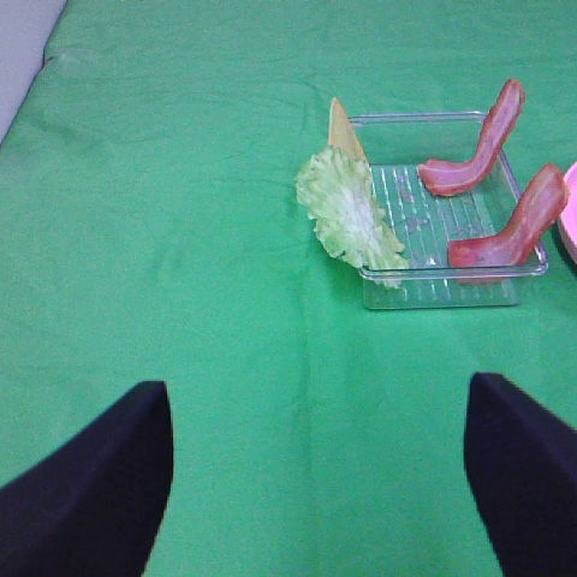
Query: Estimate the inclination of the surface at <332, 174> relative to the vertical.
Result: 51 degrees
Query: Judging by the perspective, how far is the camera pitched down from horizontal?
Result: 50 degrees
